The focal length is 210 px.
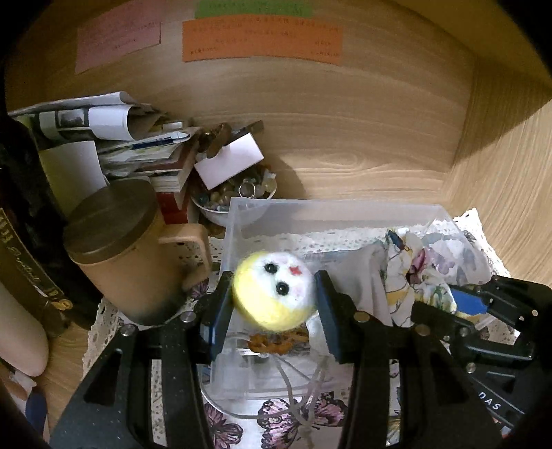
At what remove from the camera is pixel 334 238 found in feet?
0.846

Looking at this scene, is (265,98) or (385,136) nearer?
(265,98)

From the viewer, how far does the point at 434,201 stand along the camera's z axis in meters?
0.389

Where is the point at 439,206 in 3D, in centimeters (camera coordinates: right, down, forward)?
(20.5, -2.1, 20.7)

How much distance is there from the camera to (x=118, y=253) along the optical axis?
103mm

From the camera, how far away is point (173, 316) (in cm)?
17.2

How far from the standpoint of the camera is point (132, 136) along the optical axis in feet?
0.458

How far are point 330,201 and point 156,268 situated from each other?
0.527 ft

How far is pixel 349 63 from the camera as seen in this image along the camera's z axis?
0.705 feet

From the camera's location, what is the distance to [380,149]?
311mm

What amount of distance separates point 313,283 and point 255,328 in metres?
0.041

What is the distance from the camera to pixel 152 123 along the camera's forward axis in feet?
0.603

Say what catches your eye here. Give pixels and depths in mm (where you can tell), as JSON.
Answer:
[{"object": "tan lidded mug", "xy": [120, 252], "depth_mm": 104}, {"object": "scrunchie", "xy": [414, 272], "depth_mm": 127}, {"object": "clear plastic bin", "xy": [310, 207]}]

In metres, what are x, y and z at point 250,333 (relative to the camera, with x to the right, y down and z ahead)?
(-0.014, 0.060, 0.103)

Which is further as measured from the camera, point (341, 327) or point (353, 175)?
point (353, 175)

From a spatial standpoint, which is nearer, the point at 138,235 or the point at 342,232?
the point at 138,235

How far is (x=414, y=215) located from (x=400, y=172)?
0.537ft

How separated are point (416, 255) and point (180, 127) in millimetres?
253
